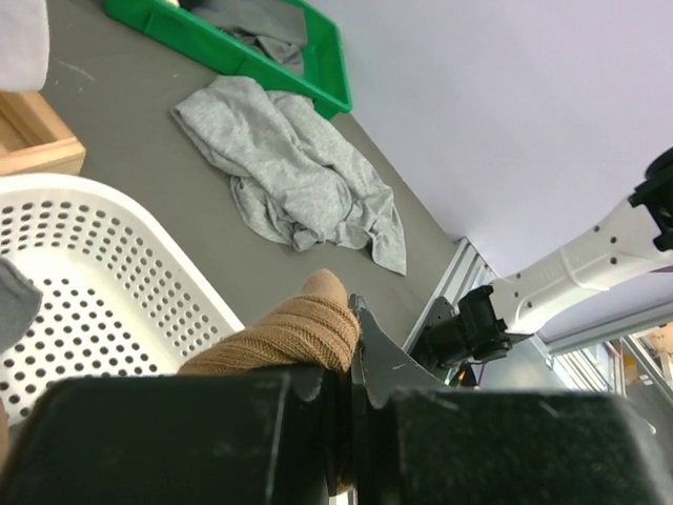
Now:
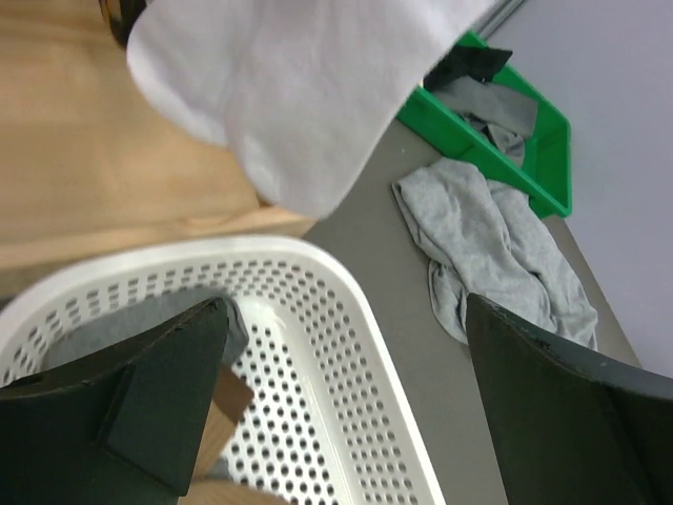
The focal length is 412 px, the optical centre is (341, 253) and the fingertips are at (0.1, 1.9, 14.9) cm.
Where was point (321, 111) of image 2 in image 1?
out of view
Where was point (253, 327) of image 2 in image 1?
[46, 281]
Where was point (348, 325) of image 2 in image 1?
[143, 246]
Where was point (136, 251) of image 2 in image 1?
out of view
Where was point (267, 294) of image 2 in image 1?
[49, 242]
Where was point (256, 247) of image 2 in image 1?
[8, 190]
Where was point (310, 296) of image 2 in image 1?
[96, 230]
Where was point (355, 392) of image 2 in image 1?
[173, 306]
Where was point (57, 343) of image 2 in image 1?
out of view
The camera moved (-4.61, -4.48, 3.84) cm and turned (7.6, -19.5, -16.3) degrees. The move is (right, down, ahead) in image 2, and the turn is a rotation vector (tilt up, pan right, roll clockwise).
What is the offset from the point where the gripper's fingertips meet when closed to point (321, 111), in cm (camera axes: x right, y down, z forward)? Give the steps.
Same point in image 1: out of view, so can't triangulate
Estimated depth ≈ 16.7 cm
Right of the camera = (x - centre x) · depth / focal length = (321 - 341) · 16.7 / 412 = -0.8 cm
Down from the camera = (y - centre y) · depth / focal length = (111 - 253) · 16.7 / 412 = -5.8 cm
From the fingertips = (right, down, depth) - fingertips = (-0.8, -5.8, 16.7) - (0.1, 1.9, 14.9) = (-0.9, -7.7, 1.8) cm
Would closing now pinch that exact spot? no
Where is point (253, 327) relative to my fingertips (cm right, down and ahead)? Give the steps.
Same point in image 1: (46, 281)
Lens distortion: small
Without the rotation = (46, 281) rotated by (-7.6, 19.5, 16.3) degrees = (216, 274)
Parallax in y = 274 - 327 = -53 px
Pixels from centre = 274 - 253 = 21 px
Depth = (focal length · move down - pixels from centre · move ahead) / parallax = (412 · (-4.48) - 21 · 3.84) / (-53) = (-1845.76 - 80.64) / (-53) = -1926.4 / (-53) = 36.3 cm
Right of the camera = (x - centre x) · depth / focal length = (253 - 341) · 36.3 / 412 = -7.8 cm
Down from the camera = (y - centre y) · depth / focal length = (327 - 253) · 36.3 / 412 = 6.5 cm
From the fingertips = (right, down, depth) - fingertips = (-7.8, 6.5, 36.3) - (0.1, 1.9, 14.9) = (-7.9, 4.6, 21.4) cm
Would closing now pinch that exact spot? no
